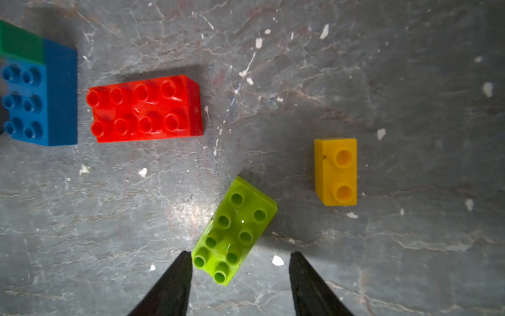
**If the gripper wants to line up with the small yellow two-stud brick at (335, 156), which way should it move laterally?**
Right.

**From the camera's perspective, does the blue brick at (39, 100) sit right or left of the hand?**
Left.

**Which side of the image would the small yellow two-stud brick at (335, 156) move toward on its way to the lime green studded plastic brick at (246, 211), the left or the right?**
Left.

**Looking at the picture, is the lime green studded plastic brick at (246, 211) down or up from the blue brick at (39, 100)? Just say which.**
Down.

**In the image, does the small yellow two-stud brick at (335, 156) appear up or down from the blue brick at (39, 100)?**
Down.

